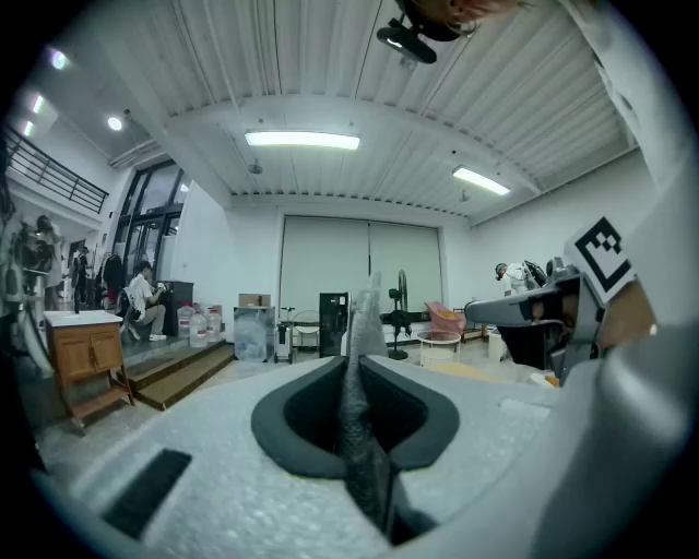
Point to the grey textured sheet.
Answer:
(355, 427)

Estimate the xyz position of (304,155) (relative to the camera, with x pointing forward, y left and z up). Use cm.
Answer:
(209.3, 68.5, 176.7)

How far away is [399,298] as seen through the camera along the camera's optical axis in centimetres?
264.3

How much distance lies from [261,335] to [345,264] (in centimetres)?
203.7

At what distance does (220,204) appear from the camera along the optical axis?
2672 millimetres

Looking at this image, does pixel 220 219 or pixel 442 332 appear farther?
pixel 220 219

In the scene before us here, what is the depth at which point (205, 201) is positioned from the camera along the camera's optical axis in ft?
9.251

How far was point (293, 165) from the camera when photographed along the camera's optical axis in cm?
228.9

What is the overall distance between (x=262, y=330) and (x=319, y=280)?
1434mm

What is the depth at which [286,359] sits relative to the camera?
223.3cm

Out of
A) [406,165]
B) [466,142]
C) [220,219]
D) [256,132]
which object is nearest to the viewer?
[256,132]

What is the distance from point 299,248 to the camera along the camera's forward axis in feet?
10.709

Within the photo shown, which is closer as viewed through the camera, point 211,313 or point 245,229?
point 211,313

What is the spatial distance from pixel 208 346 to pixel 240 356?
0.547 metres

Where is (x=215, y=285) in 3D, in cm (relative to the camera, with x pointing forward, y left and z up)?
(269.8, 263.0, -22.0)

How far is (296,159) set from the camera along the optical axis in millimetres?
2172

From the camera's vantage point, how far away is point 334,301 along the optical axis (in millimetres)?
2245

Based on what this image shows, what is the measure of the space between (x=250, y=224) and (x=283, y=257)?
0.960 m
